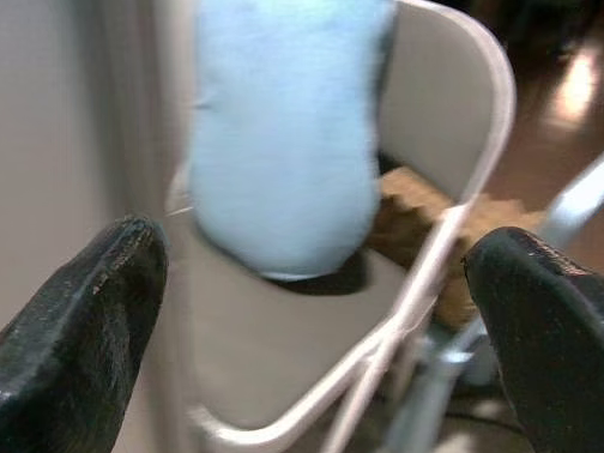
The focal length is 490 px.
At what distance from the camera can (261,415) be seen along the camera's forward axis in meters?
0.508

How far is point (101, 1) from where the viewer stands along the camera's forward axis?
20.8 cm

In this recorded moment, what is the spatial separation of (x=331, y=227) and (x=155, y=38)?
37.6 cm

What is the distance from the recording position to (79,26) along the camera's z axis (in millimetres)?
212

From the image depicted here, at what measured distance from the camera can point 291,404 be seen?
0.522 meters

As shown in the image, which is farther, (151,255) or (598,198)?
(598,198)

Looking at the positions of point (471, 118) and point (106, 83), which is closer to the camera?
point (106, 83)

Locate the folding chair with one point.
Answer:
[440, 102]

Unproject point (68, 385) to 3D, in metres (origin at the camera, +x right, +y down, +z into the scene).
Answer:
(-0.030, 0.020, 0.060)

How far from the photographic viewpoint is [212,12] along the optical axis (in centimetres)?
61.1

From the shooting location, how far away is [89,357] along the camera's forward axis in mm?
65

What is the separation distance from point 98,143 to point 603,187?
50.1 centimetres

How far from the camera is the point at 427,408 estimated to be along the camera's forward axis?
0.815 m

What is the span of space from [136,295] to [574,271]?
73mm

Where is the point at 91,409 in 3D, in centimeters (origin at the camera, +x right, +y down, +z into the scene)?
(-3.0, 2.6, 6.7)

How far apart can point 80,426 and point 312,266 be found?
53.5 cm

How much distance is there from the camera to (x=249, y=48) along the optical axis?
0.600 m

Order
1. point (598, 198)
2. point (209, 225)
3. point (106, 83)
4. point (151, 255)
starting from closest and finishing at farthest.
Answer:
1. point (151, 255)
2. point (106, 83)
3. point (598, 198)
4. point (209, 225)
